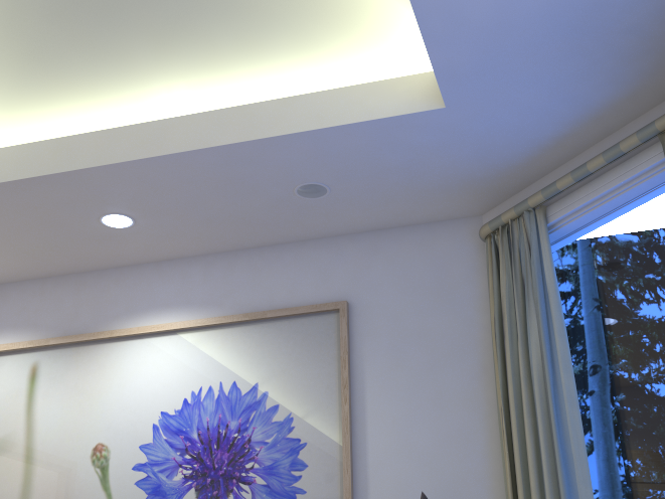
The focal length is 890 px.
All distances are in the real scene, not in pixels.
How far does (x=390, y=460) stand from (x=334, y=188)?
104 cm

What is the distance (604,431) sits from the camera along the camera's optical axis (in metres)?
2.92

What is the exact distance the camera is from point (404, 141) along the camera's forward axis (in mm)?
3069

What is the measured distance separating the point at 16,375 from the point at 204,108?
154 centimetres

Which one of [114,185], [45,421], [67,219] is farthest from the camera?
[45,421]

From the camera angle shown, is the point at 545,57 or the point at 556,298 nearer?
the point at 545,57

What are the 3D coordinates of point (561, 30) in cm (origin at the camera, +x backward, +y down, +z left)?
(-252, -63, -66)

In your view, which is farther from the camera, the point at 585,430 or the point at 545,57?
the point at 585,430

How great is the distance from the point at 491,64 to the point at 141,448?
2084 mm

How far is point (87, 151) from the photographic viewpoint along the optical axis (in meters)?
3.24

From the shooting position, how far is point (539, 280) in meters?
3.13

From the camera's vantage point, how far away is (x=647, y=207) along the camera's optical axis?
2932 mm

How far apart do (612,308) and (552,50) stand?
93 centimetres

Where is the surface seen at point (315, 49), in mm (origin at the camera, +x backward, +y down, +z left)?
(-3093, -693, 58)

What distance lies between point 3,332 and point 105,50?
1.53 meters

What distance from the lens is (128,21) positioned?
123 inches

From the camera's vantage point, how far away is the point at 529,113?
9.55ft

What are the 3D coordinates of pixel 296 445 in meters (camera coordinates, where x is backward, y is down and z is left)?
(-3.45, 0.75, 0.14)

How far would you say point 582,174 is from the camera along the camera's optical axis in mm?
3020

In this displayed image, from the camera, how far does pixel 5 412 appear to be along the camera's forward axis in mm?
3891

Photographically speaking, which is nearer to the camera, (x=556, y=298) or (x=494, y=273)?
(x=556, y=298)

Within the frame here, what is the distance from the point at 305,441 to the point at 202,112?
1.30m

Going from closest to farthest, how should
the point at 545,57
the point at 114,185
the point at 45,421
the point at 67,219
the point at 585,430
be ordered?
the point at 545,57
the point at 585,430
the point at 114,185
the point at 67,219
the point at 45,421
